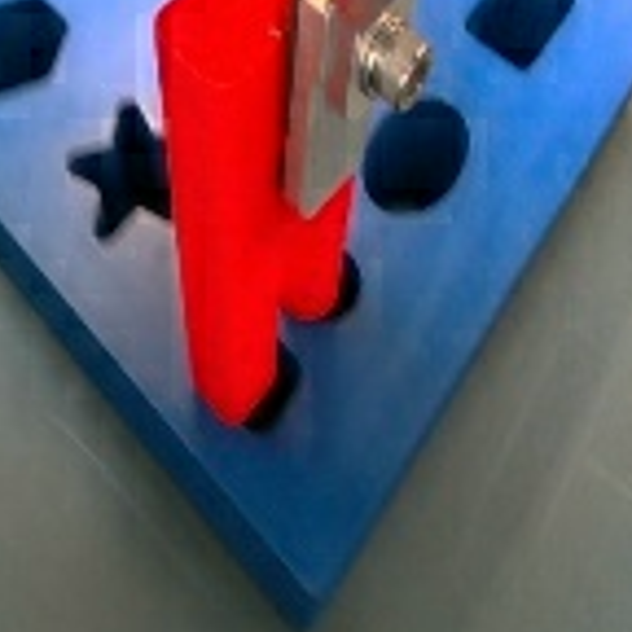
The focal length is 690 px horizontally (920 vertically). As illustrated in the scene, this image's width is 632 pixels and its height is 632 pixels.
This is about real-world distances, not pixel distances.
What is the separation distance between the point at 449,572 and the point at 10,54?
0.229 m

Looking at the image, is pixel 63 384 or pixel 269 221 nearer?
pixel 269 221

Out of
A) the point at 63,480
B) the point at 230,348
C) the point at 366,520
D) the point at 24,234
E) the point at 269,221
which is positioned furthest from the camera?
the point at 63,480

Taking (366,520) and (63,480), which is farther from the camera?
(63,480)

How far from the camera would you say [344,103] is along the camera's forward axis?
0.115 m

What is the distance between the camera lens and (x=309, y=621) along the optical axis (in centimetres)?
20.9

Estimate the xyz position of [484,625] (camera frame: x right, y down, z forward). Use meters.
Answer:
(0.054, 0.075, 0.237)

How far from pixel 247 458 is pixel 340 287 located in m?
0.060

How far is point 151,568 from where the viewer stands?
23.1cm

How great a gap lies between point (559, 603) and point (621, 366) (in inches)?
2.98

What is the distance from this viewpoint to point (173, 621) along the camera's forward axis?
0.226 m

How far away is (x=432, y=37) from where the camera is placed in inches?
10.45

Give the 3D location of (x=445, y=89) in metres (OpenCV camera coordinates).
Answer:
(0.047, -0.062, 0.256)

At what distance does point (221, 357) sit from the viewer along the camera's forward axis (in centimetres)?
17.4

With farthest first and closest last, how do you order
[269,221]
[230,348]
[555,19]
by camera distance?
1. [555,19]
2. [230,348]
3. [269,221]

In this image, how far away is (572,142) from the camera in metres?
0.252

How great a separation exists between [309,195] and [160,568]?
5.37 inches

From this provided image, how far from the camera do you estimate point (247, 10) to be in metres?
0.120

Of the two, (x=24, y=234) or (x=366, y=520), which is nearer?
(x=366, y=520)

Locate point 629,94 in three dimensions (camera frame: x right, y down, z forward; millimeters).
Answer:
(115, -62, 266)

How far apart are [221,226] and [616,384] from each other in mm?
192

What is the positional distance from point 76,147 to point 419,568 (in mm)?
160

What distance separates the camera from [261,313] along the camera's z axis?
0.169 meters
